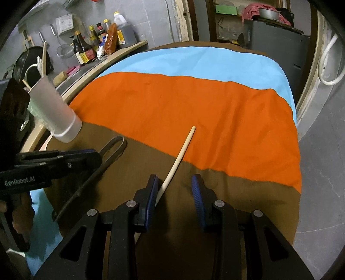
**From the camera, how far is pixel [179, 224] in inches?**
approx. 4.0 inches

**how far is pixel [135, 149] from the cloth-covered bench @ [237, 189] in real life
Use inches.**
approx. 4.7 inches

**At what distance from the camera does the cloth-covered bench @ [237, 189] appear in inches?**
approx. 4.3 inches

